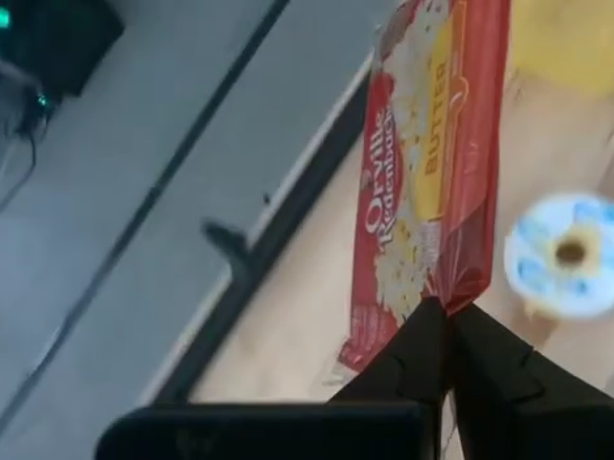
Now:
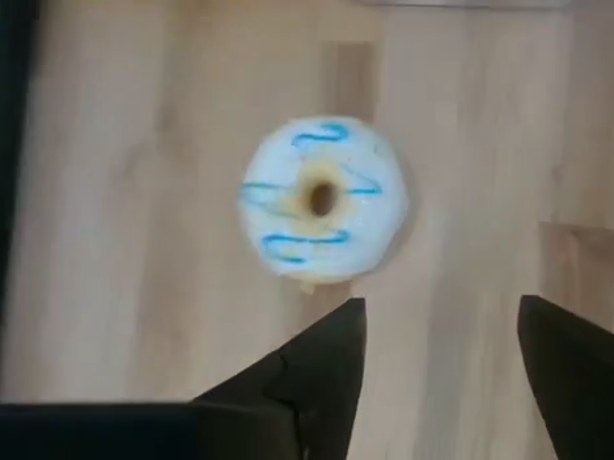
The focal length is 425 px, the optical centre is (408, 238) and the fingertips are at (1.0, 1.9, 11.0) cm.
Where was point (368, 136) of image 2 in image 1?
out of view
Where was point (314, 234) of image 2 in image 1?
[558, 276]
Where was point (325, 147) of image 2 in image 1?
[597, 219]
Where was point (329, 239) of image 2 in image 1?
[568, 286]
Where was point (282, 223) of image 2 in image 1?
[537, 258]
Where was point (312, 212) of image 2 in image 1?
[561, 260]
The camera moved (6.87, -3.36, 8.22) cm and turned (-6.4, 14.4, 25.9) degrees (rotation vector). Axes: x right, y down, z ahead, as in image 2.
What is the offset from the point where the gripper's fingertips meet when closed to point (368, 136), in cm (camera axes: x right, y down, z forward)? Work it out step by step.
Same point in image 1: out of view, so can't triangulate
Depth by eye ≈ 20.5 cm
Right of the camera = (x - centre x) × depth / focal length = (368 - 408) × 20.5 / 425 = -1.9 cm
Down from the camera = (y - centre y) × depth / focal length = (136 - 238) × 20.5 / 425 = -4.9 cm
Offset = (right, down, depth) - fingertips = (-1.9, -4.9, 20.5) - (1.0, 1.9, 11.0) = (-2.9, -6.8, 9.5) cm
Would the fingertips close on that exact spot? no
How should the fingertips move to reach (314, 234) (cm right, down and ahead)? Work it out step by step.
Same point in image 1: (558, 276)
Lens distortion: small
Corrected for the turn = (558, 276) rotated by (6.4, -14.4, -25.9) degrees = (440, 186)
Shift in x = 440 - 314 = 126 px
Pixels from centre = 440 - 408 = 32 px
Depth = (focal length × move right - pixels from centre × move ahead) / shift = (425 × 6.87 - 32 × 8.22) / 126 = (2919.75 - 263.04) / 126 = 2656.71 / 126 = 21.1 cm
Right of the camera = (x - centre x) × depth / focal length = (314 - 408) × 21.1 / 425 = -4.7 cm
Down from the camera = (y - centre y) × depth / focal length = (234 - 238) × 21.1 / 425 = -0.2 cm
Offset = (right, down, depth) - fingertips = (-4.7, -0.2, 21.1) - (1.0, 1.9, 11.0) = (-5.7, -2.1, 10.1) cm
Would the fingertips close on that exact spot? no
